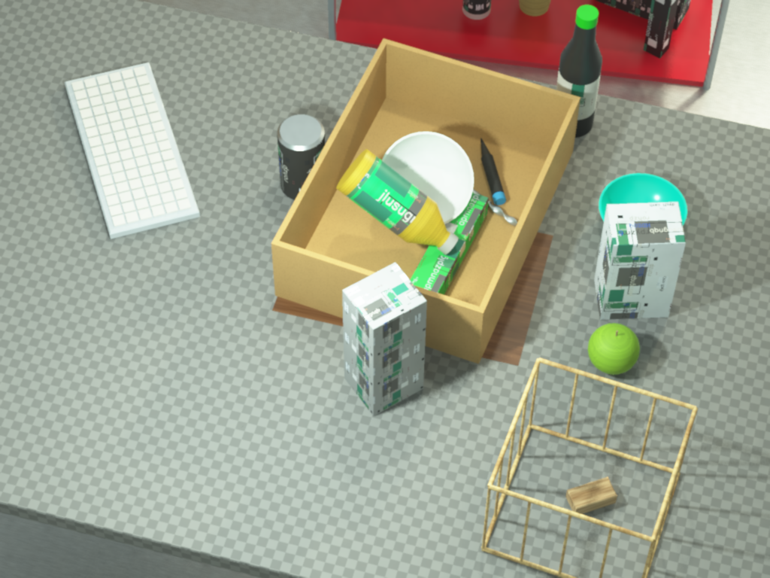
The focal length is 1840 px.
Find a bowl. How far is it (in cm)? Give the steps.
Location: (435, 169)
Edge pixels: (404, 137), (468, 201)
Apparent size = sqrt((468 - 404)**2 + (201 - 137)**2) = 91 px
True size ~ 12.6 cm
Depth = focal length * true size / apparent size = 1840 * 12.6 / 91 = 254.8 cm
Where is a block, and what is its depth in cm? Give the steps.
Location: (591, 496)
Edge pixels: (569, 503), (613, 489)
Apparent size = sqrt((613 - 569)**2 + (503 - 489)**2) = 46 px
True size ~ 6.0 cm
Depth = focal length * true size / apparent size = 1840 * 6.0 / 46 = 240.0 cm
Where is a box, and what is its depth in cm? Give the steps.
Location: (384, 338)
Edge pixels: (344, 340), (425, 338)
Apparent size = sqrt((425 - 344)**2 + (340 - 338)**2) = 81 px
True size ~ 10.6 cm
Depth = focal length * true size / apparent size = 1840 * 10.6 / 81 = 240.8 cm
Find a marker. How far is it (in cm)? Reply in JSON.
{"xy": [492, 175], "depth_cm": 263.7}
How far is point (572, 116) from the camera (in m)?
2.58
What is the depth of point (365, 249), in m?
2.58
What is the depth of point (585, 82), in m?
2.61
